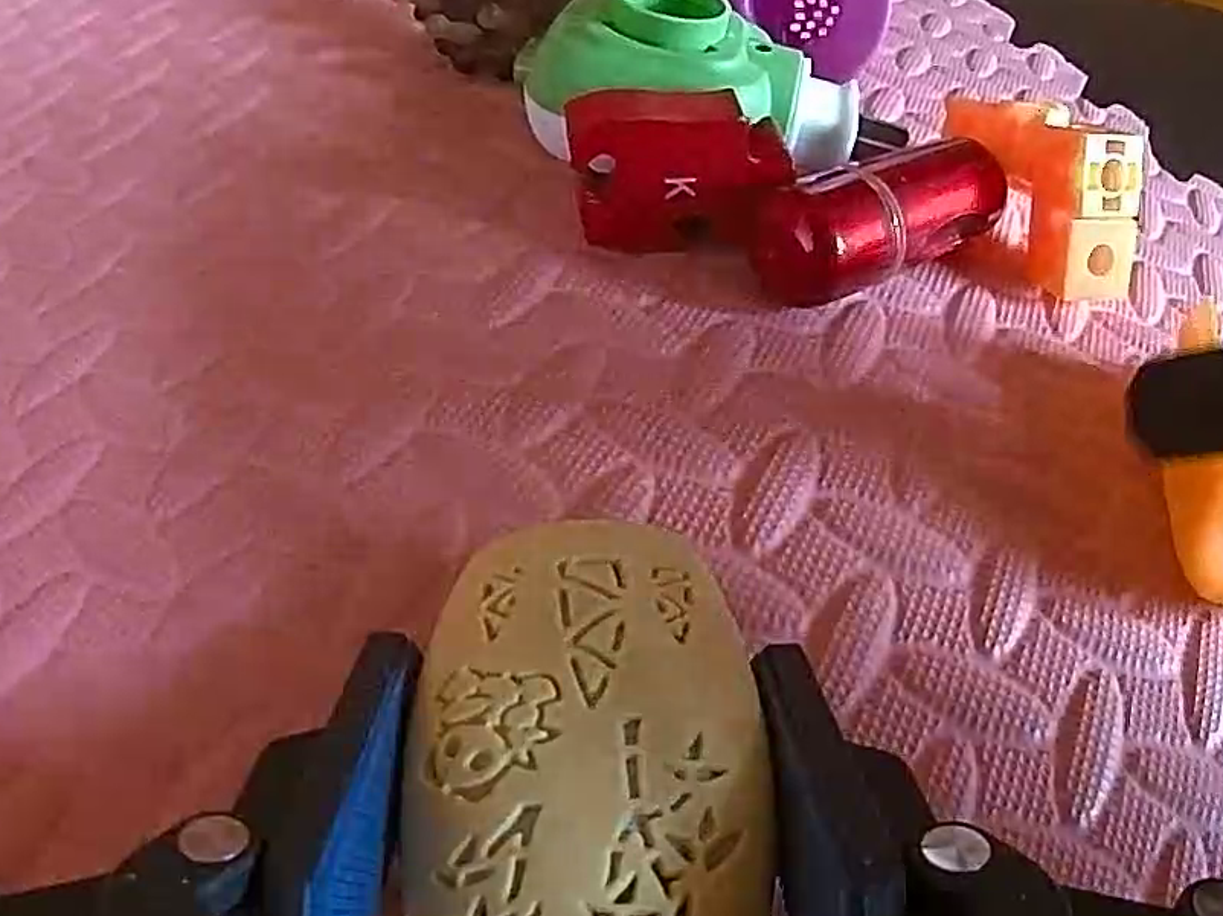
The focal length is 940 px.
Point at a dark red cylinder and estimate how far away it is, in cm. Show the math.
Location: (845, 230)
Edge pixels: (859, 164), (896, 271)
Apparent size = √((896 - 859)² + (271 - 164)²) = 113 px
True size ≈ 2.3 cm
Distance = focal length · true size / apparent size = 940 · 2.3 / 113 = 19.1 cm
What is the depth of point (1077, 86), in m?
0.303
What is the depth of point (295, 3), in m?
0.291
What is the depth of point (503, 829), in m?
0.087
